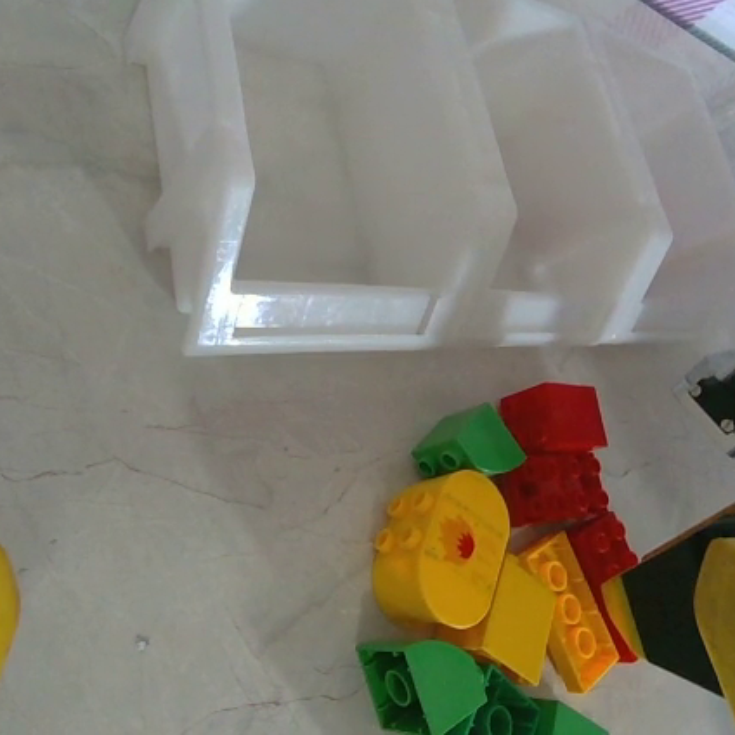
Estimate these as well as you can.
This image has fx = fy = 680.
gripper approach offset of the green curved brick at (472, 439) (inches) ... 6.8
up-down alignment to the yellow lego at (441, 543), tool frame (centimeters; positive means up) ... -12.1
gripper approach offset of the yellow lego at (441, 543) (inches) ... 5.2
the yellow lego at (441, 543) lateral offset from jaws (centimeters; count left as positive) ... -3.5
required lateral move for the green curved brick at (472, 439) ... right
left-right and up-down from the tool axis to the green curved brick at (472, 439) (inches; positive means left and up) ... (-2.1, -4.0)
